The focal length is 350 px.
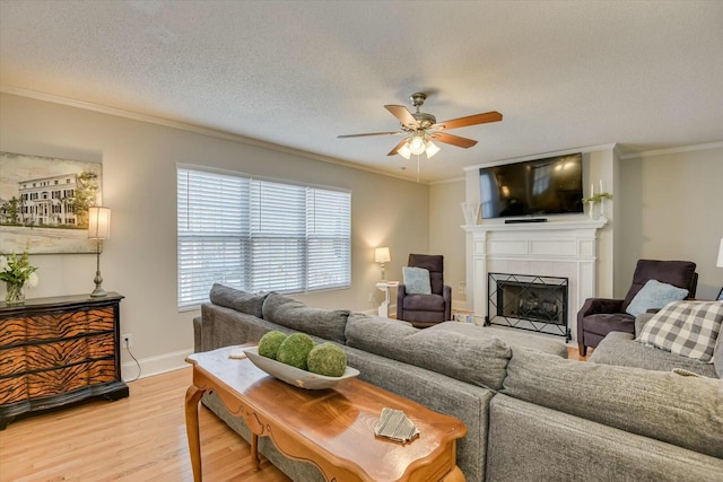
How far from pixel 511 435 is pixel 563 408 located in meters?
0.18

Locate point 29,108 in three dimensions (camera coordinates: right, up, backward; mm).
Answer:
(-2663, 1062, -2816)

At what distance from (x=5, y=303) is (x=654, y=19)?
14.8 ft

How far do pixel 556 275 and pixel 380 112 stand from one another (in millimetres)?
3353

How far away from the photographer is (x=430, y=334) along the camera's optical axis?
1.47m

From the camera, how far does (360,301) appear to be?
5.49 meters

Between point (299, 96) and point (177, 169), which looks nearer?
point (299, 96)

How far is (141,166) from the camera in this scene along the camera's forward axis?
337 centimetres

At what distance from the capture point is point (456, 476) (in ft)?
3.53

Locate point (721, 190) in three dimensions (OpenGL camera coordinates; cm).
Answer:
(427, 60, -416)

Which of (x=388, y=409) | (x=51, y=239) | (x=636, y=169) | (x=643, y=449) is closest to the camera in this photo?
(x=643, y=449)

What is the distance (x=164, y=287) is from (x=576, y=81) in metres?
4.05

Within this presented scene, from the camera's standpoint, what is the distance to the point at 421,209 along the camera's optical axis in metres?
6.70

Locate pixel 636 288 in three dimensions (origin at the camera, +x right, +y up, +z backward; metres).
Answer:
(3.04, -0.52, -3.88)

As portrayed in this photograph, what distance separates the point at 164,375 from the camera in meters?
3.38

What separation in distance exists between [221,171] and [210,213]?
50 centimetres

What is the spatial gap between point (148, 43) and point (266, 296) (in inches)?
68.9

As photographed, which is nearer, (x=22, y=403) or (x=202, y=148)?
(x=22, y=403)

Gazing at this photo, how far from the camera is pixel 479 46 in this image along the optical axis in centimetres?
215

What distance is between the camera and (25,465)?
2021 mm

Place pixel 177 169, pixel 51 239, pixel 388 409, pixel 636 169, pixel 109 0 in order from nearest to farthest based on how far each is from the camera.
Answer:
pixel 388 409, pixel 109 0, pixel 51 239, pixel 177 169, pixel 636 169

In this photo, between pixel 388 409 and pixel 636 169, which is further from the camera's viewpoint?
pixel 636 169

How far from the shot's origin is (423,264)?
5.41 meters
